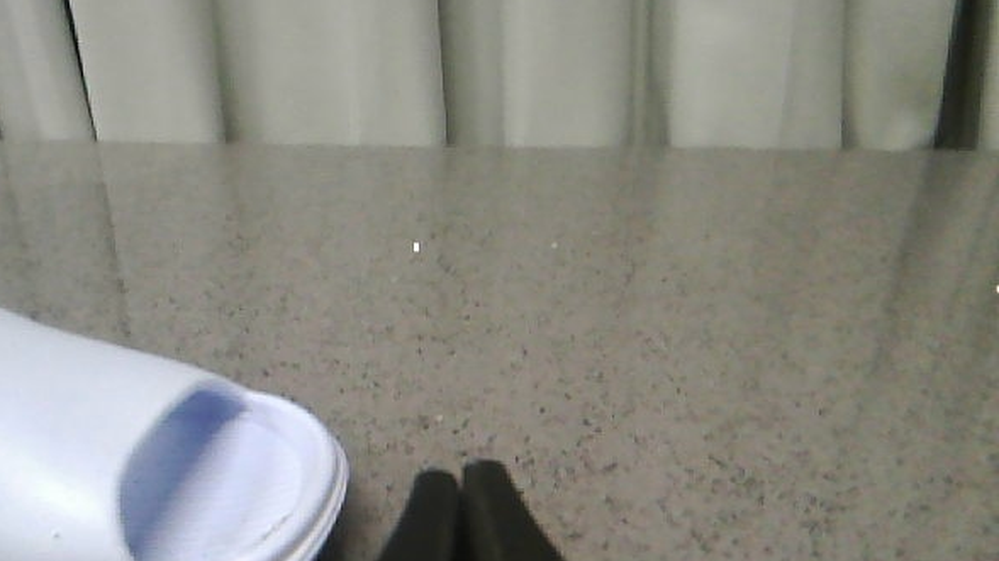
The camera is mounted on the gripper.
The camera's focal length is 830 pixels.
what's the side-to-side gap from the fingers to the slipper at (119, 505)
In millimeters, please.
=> Estimate: 80 millimeters left.
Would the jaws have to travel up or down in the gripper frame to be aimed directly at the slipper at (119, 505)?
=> Shift down.
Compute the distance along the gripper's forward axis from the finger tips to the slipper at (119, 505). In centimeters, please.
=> Approximately 6.9 centimeters.
